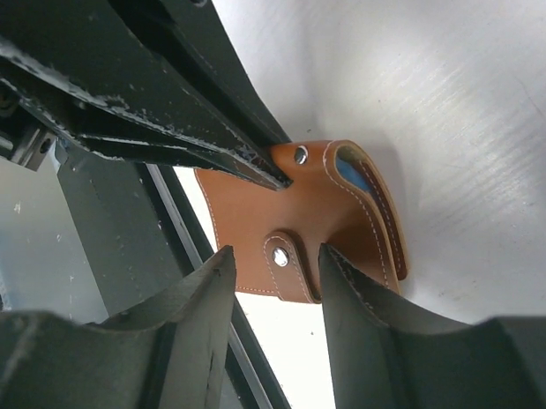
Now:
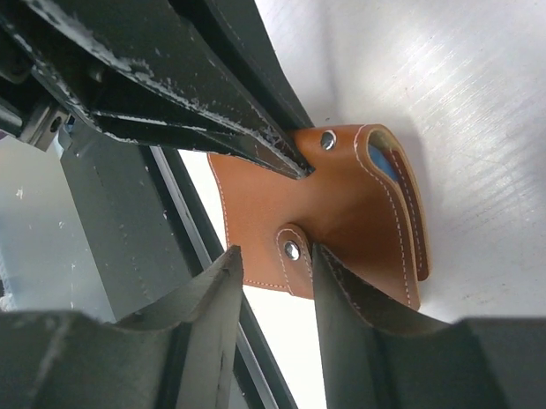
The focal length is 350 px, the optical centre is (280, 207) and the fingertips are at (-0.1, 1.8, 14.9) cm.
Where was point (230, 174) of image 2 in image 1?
[216, 187]
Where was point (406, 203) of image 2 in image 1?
[379, 209]
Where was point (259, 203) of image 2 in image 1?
[245, 212]
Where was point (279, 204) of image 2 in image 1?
[263, 213]
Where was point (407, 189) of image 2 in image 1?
[379, 197]
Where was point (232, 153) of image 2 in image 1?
[214, 168]
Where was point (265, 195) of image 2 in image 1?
[251, 205]
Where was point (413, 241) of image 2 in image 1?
[389, 243]
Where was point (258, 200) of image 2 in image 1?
[246, 208]
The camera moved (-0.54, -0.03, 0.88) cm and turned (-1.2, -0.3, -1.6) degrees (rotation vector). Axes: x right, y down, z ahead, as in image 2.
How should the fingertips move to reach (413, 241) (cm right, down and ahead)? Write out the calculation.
Same point in image 1: (389, 243)
Lens distortion: small
With the camera's turn undone = (389, 243) rotated by (1.2, 0.3, 1.6) degrees = (390, 239)
Parallax in x = 390 - 413 = -23 px
Pixels from centre = 390 - 280 = 110 px
Depth = (focal length * move right - pixels from centre * move ahead) / parallax = (350 * (-0.54) - 110 * 0.88) / (-23) = (-189 - 96.8) / (-23) = -285.8 / (-23) = 12.4 cm
Right of the camera = (x - centre x) * depth / focal length = (413 - 280) * 12.4 / 350 = 4.7 cm
Down from the camera = (y - centre y) * depth / focal length = (241 - 207) * 12.4 / 350 = 1.2 cm
Offset = (right, down, depth) - fingertips = (4.7, 1.2, 12.4) - (-0.1, 1.8, 14.9) = (4.8, -0.6, -2.5) cm
Would closing now pinch that exact spot? no
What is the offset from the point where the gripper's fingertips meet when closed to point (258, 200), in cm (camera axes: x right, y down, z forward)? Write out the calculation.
Same point in image 1: (246, 208)
Lens distortion: small
With the camera's turn undone = (246, 208) rotated by (1.2, 0.3, 1.6) degrees = (248, 200)
Parallax in x = 248 - 258 = -10 px
Pixels from centre = 248 - 280 = -32 px
Depth = (focal length * move right - pixels from centre * move ahead) / parallax = (350 * (-0.54) - (-32) * 0.88) / (-10) = (-189 - (-28.16)) / (-10) = -160.84 / (-10) = 16.1 cm
Right of the camera = (x - centre x) * depth / focal length = (258 - 280) * 16.1 / 350 = -1.0 cm
Down from the camera = (y - centre y) * depth / focal length = (200 - 207) * 16.1 / 350 = -0.3 cm
Offset = (right, down, depth) - fingertips = (-1.0, -0.3, 16.1) - (-0.1, 1.8, 14.9) = (-0.9, -2.1, 1.2) cm
Would closing now pinch that exact spot? no
